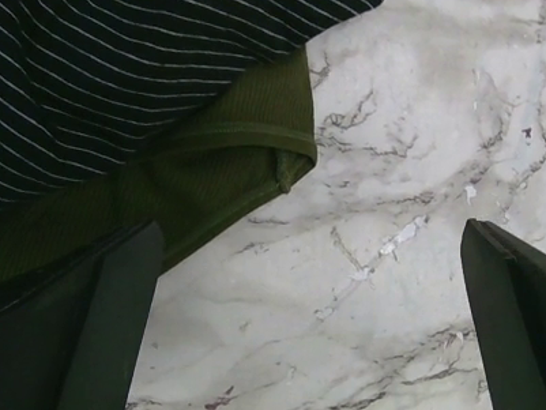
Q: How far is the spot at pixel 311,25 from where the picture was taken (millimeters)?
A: 174
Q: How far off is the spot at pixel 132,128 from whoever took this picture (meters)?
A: 0.167
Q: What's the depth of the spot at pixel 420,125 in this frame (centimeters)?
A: 24.5
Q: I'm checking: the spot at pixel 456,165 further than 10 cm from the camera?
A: yep
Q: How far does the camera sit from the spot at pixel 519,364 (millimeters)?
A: 102
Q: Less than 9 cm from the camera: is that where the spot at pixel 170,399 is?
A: nope
